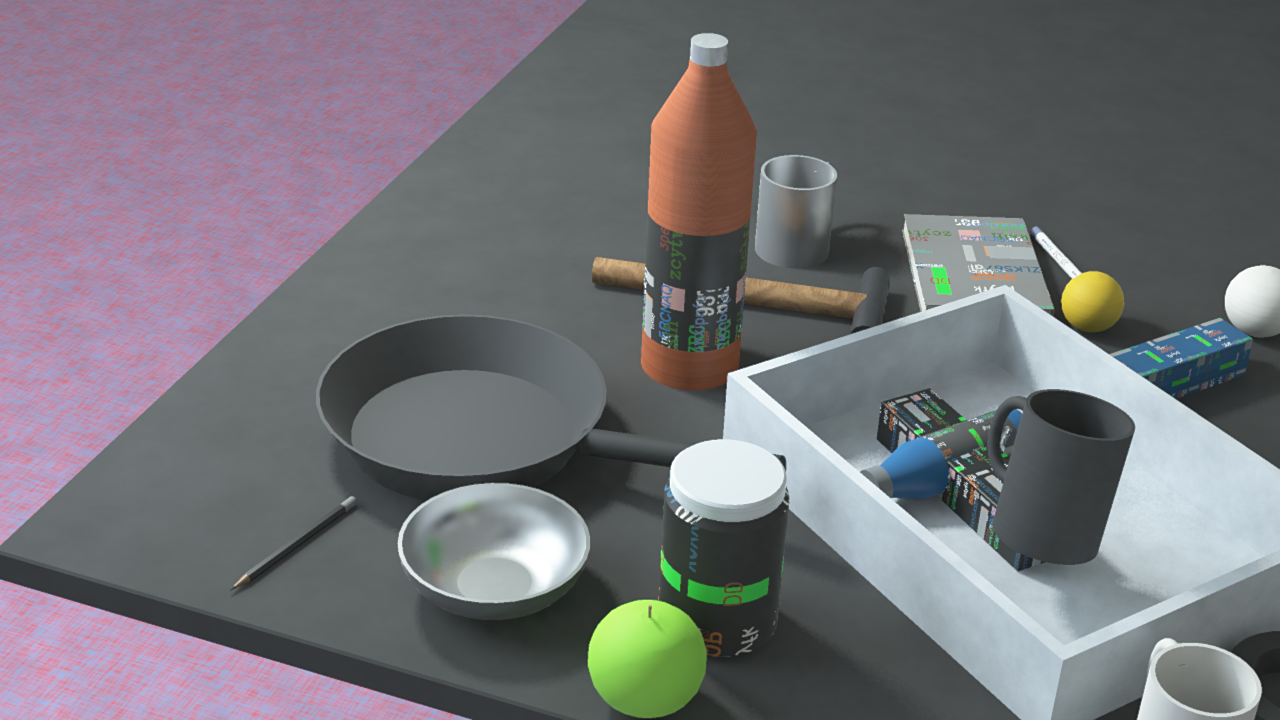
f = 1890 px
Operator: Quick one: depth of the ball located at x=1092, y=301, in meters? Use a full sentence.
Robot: From where the picture was taken, the ball located at x=1092, y=301 is about 1.73 m away.
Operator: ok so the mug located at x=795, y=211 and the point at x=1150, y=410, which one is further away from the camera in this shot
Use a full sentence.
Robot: For the mug located at x=795, y=211 versus the point at x=1150, y=410, the deeper object is the mug located at x=795, y=211.
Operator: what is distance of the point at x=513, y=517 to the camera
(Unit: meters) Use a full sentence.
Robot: Relative to the camera, the point at x=513, y=517 sits at a depth of 1.47 m.
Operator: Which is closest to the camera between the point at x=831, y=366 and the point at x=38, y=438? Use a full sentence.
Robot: Of the point at x=831, y=366 and the point at x=38, y=438, the lower depth value goes to the point at x=831, y=366.
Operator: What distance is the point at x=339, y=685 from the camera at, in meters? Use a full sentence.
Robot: Seen from the camera, the point at x=339, y=685 lies at a depth of 2.49 m.
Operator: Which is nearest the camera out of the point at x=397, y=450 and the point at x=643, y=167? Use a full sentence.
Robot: Comparing the point at x=397, y=450 with the point at x=643, y=167, the nearer to the camera is the point at x=397, y=450.
